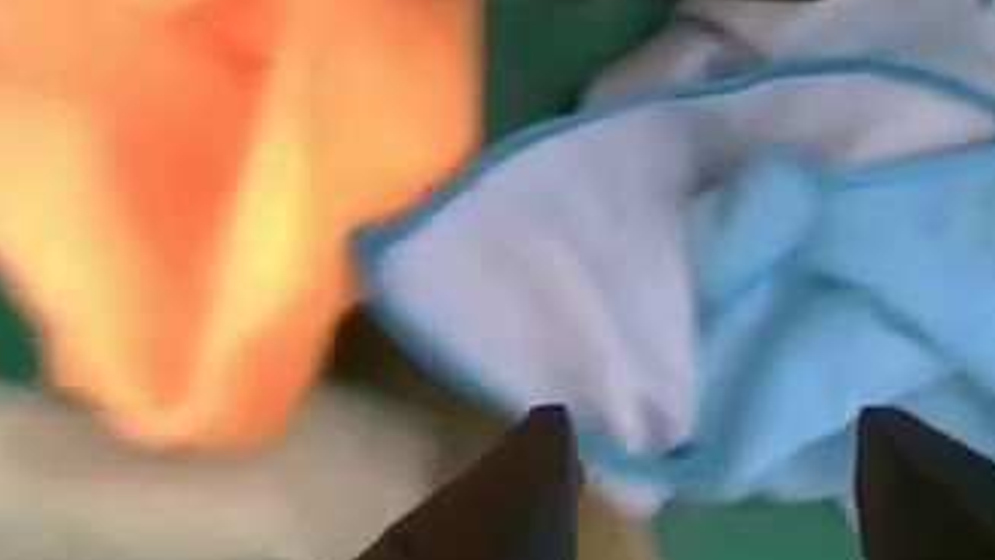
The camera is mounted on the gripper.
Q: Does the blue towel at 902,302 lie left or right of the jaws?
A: right
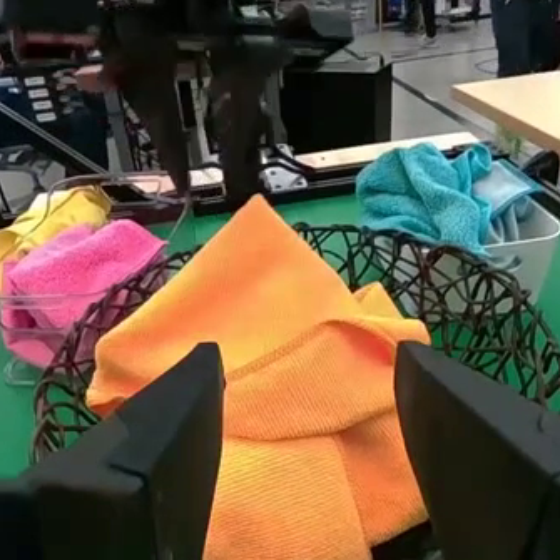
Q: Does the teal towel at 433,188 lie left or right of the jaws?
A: right
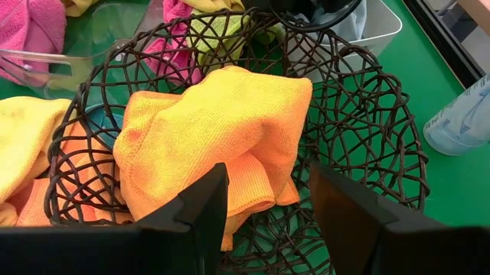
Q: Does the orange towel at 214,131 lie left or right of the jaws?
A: left
